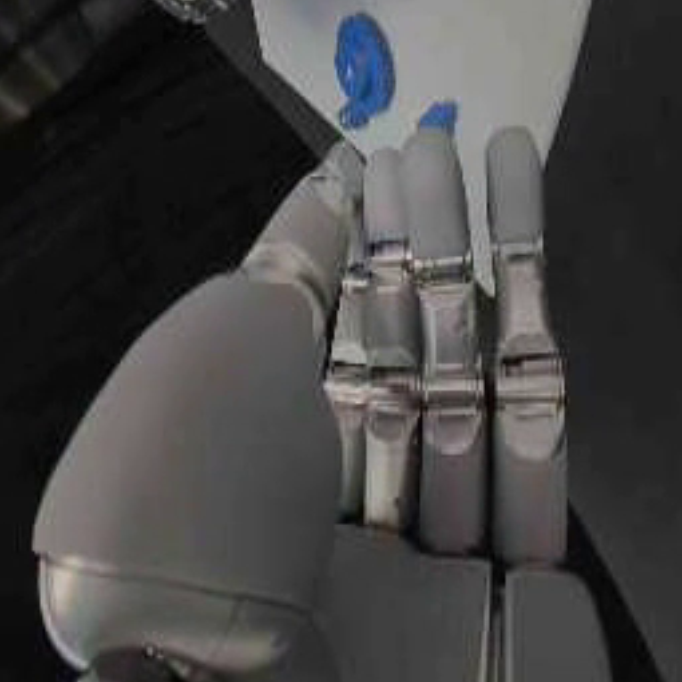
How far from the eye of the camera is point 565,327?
0.636ft

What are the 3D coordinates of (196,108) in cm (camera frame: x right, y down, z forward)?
(-49.9, -65.9, 110.5)

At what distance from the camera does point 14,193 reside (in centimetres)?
97.2

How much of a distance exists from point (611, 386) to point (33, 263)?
4.506 ft

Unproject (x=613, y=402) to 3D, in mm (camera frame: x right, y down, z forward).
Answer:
(158, 30, 178)

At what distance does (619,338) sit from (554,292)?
0.044 metres

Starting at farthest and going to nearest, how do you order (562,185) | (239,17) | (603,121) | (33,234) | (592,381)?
(33,234) → (239,17) → (592,381) → (562,185) → (603,121)

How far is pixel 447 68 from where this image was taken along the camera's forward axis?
0.575 feet

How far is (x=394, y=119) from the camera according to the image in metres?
0.242

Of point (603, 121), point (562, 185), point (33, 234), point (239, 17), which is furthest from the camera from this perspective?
point (33, 234)

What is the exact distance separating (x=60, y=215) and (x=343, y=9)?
1.207 m

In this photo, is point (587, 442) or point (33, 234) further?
point (33, 234)

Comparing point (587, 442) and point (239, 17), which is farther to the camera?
point (239, 17)

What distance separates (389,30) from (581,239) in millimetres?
152

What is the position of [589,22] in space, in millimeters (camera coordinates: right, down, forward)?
(99, -94, 101)

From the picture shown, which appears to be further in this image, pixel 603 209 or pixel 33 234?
pixel 33 234

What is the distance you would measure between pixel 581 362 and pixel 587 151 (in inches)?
4.00

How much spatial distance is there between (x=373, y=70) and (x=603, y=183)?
0.505 ft

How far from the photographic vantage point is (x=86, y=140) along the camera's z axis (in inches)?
41.37

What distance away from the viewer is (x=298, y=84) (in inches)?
13.79

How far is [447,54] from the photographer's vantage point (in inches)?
6.69

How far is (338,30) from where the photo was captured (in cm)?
22.5

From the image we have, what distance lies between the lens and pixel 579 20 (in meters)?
0.103
